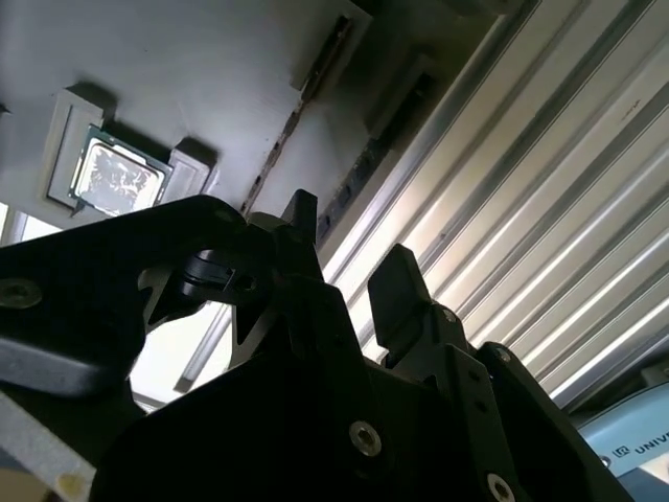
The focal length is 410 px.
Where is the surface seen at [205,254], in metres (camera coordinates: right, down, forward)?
(-0.029, 0.001, 0.093)

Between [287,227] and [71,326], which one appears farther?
[287,227]

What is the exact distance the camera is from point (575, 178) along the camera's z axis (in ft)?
0.668

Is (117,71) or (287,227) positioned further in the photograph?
(117,71)

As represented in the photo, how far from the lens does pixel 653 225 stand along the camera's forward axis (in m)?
0.217

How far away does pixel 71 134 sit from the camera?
0.173 m

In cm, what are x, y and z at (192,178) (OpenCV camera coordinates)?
(-6.3, -3.2, 18.3)

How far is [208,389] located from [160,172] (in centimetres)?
13.6

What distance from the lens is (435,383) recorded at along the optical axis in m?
0.093

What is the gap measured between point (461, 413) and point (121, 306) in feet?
0.209

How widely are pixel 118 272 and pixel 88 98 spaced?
0.129 meters

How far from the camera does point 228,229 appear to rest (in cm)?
10.3

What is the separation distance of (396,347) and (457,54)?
0.408 feet

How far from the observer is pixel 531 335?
0.253 metres

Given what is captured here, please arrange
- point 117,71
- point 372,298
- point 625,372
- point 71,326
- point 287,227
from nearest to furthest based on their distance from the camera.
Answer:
point 71,326
point 287,227
point 372,298
point 117,71
point 625,372

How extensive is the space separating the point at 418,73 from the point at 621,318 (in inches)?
7.95

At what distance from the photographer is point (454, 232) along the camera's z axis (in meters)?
0.218

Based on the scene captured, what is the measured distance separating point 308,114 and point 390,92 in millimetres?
36

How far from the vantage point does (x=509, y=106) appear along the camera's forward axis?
7.33 inches

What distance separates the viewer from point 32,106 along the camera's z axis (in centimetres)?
17.6

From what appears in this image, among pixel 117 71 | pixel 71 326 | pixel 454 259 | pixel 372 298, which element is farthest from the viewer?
pixel 454 259

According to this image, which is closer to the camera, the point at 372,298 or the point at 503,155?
the point at 372,298

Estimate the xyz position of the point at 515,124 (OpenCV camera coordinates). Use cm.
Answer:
(8.4, -5.8, 19.0)
